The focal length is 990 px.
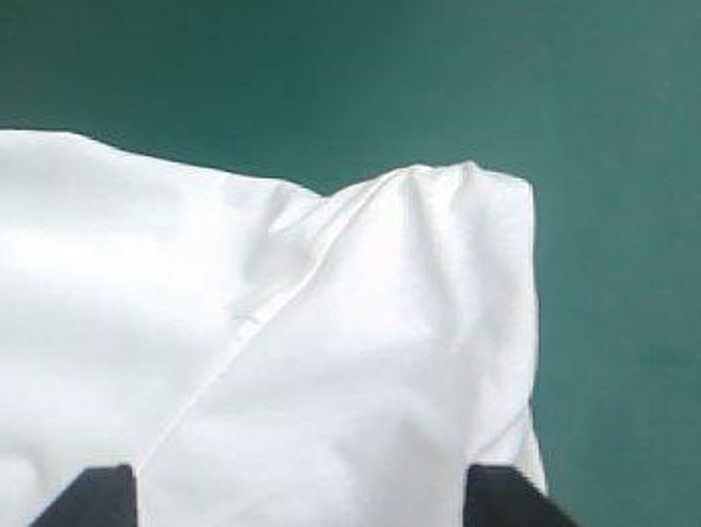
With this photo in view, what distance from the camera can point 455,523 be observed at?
1.044 ft

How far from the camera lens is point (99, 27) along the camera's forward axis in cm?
42.8

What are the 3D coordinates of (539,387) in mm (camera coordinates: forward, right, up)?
(364, 68, -45)

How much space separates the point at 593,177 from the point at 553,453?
0.365ft

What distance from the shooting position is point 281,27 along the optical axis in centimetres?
42.6

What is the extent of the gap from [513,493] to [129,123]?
33.0cm

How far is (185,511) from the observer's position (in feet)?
1.060

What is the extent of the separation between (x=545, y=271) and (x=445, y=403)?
0.075 m

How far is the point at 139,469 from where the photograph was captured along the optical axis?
32.5 centimetres

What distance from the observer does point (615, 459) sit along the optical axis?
354 millimetres

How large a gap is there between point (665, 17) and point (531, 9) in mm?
54

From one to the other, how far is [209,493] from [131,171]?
0.426 ft

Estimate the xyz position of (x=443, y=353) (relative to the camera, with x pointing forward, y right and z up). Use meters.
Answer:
(0.346, 0.032, -0.031)

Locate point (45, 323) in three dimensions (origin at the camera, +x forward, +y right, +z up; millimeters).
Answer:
(338, -106, -21)

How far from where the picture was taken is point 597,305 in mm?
375

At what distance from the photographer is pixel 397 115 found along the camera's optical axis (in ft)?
1.339

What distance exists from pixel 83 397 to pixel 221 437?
0.162ft

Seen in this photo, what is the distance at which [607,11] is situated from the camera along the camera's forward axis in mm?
425
